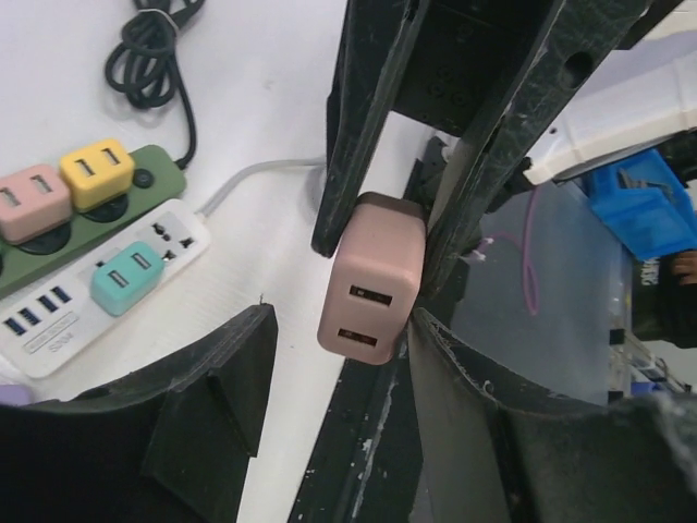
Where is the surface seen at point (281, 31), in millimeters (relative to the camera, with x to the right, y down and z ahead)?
(-83, -273, 492)

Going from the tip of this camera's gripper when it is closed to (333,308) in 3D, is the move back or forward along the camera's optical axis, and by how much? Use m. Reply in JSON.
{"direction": "back", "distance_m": 0.023}

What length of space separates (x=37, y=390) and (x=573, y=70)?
1.160ft

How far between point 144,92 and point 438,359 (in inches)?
15.15

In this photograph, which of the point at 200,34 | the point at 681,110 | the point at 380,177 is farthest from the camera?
the point at 380,177

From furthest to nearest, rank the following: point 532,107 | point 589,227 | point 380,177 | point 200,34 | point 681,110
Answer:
point 589,227, point 380,177, point 200,34, point 681,110, point 532,107

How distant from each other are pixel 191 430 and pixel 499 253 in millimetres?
611

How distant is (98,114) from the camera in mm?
354

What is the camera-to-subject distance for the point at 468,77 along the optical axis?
15.6 centimetres

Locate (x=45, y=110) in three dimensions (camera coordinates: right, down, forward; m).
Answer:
(-0.243, -0.122, 0.332)

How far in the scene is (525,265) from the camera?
2.179 ft

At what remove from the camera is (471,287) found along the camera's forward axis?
57.6cm

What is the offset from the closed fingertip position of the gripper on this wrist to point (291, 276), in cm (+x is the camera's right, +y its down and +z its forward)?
(-5.7, -0.6, 27.3)

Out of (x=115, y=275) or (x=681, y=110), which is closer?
(x=115, y=275)

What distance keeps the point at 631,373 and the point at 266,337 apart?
833 mm

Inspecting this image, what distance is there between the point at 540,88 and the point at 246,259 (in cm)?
32.4

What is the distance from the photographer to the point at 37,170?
0.254m

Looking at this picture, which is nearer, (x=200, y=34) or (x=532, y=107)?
(x=532, y=107)

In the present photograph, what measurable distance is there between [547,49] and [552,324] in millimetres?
634

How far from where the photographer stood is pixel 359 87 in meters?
0.121

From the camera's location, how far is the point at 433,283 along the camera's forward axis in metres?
0.134

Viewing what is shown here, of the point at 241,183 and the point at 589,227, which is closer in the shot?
the point at 241,183

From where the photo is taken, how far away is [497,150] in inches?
4.78

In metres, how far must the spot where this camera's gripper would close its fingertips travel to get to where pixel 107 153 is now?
0.230

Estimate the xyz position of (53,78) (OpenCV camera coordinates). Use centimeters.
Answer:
(-24.2, -15.1, 34.1)

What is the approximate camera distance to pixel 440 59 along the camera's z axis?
0.153m

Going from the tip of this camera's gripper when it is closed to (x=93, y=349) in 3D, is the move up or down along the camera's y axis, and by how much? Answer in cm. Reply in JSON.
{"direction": "down", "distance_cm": 4.6}
